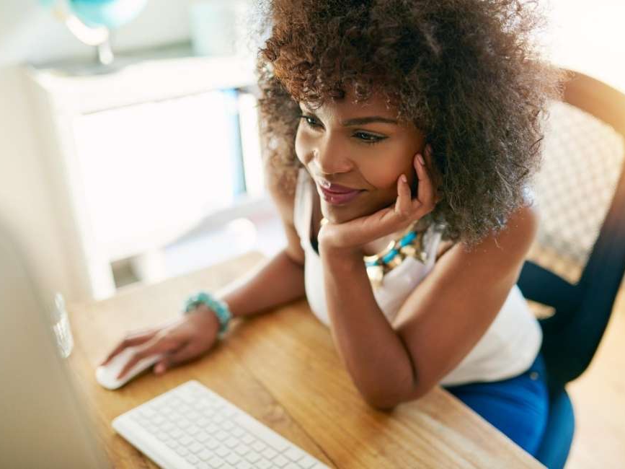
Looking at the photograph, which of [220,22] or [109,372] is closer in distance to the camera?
[109,372]

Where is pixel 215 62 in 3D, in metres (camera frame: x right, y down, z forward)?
(-0.34, -0.60, 2.11)

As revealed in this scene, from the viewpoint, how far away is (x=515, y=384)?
1.07m

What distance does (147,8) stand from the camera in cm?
227

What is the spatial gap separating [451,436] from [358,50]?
1.72ft

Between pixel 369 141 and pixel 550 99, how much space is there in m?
0.27

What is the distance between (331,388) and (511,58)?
534mm

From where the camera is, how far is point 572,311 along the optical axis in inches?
43.0

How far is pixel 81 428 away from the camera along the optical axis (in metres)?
0.44

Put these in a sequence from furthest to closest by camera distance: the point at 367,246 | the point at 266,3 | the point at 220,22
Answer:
the point at 220,22 > the point at 367,246 > the point at 266,3

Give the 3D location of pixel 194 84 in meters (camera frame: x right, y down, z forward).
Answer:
(-0.41, -0.52, 2.09)

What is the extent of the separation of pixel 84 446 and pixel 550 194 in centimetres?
103

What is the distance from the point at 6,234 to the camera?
386mm

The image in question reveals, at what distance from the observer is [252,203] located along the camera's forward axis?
2449 mm

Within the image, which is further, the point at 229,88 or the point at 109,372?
the point at 229,88

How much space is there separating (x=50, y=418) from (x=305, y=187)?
0.71 meters

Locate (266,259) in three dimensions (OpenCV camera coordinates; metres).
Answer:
(-0.09, 0.05, 1.23)

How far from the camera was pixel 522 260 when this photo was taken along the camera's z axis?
91 cm

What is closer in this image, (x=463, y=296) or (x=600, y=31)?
(x=463, y=296)

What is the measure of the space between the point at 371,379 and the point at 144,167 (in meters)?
1.59

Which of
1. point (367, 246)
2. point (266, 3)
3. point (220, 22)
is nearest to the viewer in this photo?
point (266, 3)

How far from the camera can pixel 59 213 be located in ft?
7.49

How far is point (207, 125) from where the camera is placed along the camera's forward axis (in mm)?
2232
